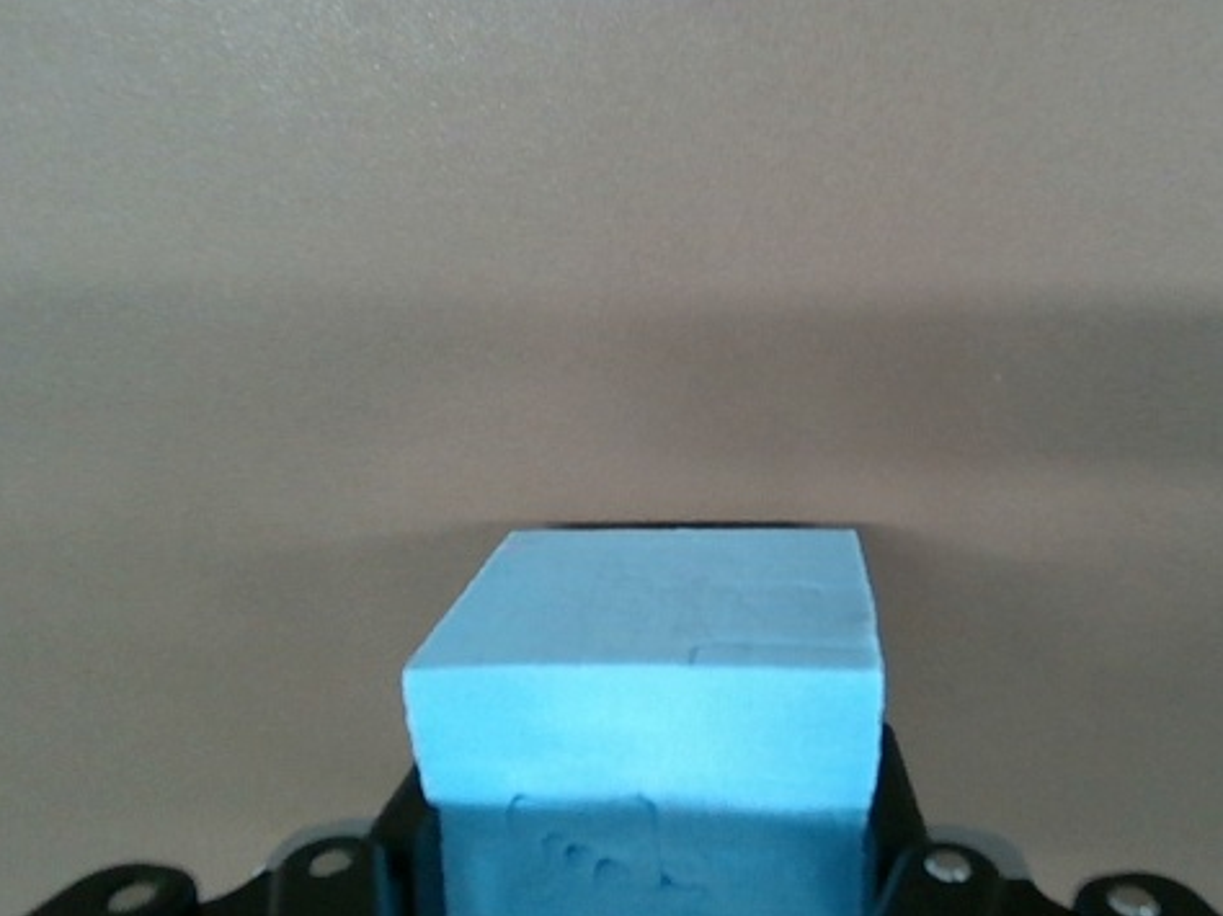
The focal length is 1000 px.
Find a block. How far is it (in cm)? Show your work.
Location: (643, 708)
Opposite edges: (424, 776), (873, 776)
Span in the image = 873 - 424 = 449 px
Physical span ≈ 5.7 cm
Distance = focal length · physical span / span in the image = 1000 · 5.7 / 449 = 12.7 cm
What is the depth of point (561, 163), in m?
0.172
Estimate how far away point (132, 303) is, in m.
0.180
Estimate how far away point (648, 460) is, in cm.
18.4
